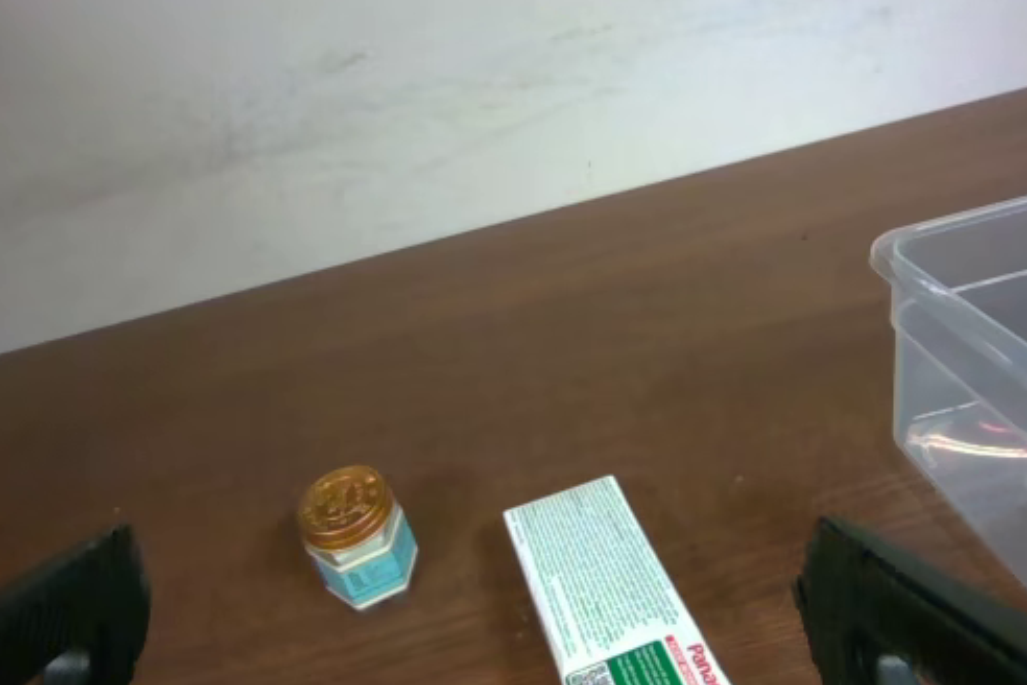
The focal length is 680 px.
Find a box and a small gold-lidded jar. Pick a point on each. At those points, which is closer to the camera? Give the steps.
Box: at (618, 627), depth ≈ 22.9 cm
Small gold-lidded jar: at (349, 514), depth ≈ 28.1 cm
Comparison: 22.9 < 28.1
Closer to the camera: box
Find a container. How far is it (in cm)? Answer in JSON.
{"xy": [1013, 274], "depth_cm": 28.2}
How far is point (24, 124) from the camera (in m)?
0.540
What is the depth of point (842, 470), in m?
0.302
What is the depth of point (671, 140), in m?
0.600
